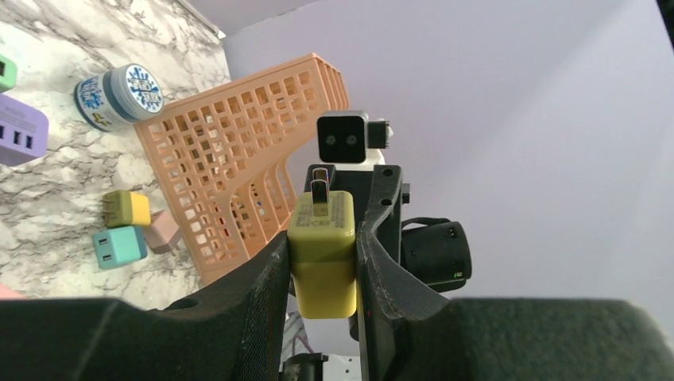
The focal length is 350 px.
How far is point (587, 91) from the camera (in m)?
0.750
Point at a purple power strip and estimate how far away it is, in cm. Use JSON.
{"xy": [24, 122], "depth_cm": 30.3}
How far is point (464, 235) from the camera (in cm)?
32.0
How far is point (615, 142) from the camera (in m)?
0.740
